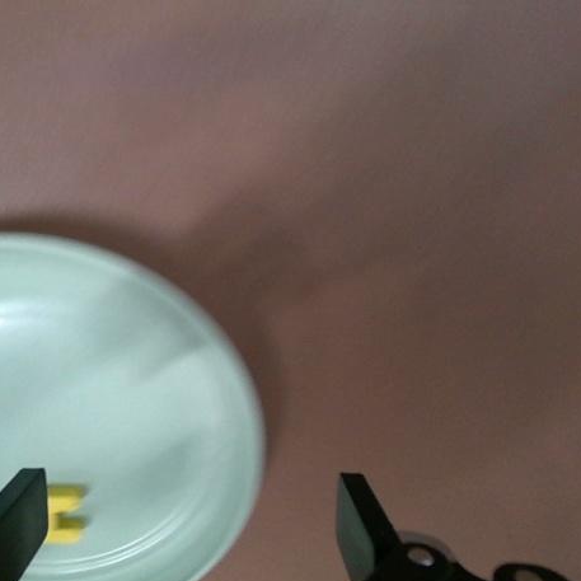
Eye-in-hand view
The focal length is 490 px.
gap fingertips the yellow letter	103 millimeters
